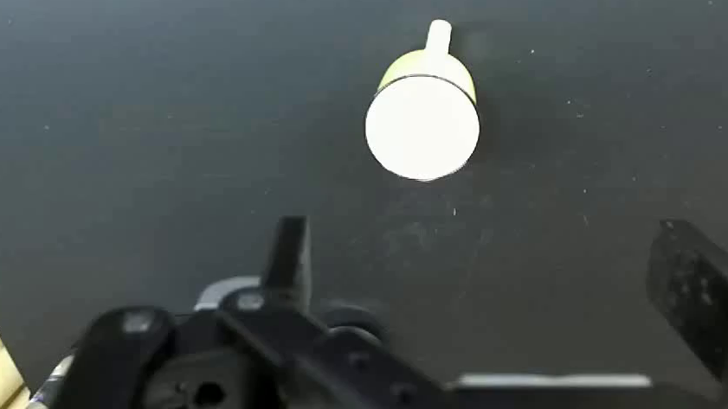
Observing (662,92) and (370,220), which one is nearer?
(662,92)

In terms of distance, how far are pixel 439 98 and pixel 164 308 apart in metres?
0.46

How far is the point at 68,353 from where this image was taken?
2.745 ft

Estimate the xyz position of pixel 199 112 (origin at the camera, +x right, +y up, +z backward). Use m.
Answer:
(-0.164, 0.092, -0.629)

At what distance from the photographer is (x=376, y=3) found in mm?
550

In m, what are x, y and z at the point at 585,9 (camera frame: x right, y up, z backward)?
(0.188, 0.166, -0.529)

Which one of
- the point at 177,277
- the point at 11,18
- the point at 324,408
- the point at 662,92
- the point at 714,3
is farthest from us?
the point at 177,277

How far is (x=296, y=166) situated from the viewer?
647 millimetres

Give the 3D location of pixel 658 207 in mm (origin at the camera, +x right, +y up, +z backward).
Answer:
(286, -2, -618)

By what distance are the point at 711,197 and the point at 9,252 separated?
0.77m

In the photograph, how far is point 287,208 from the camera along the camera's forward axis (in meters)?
0.68

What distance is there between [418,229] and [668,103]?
26.6cm

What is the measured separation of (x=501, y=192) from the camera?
0.63 m

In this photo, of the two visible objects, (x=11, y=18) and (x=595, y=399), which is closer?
(x=595, y=399)

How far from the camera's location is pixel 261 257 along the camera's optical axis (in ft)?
2.34

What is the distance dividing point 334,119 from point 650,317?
400mm

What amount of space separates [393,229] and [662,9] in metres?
0.33

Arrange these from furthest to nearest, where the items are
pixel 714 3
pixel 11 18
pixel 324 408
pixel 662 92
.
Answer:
pixel 11 18, pixel 662 92, pixel 714 3, pixel 324 408

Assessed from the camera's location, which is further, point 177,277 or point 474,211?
point 177,277

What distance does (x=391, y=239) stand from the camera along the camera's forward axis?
2.229 ft

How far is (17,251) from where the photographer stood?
756 millimetres

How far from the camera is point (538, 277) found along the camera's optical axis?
2.233ft

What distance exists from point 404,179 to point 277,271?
1.684 ft
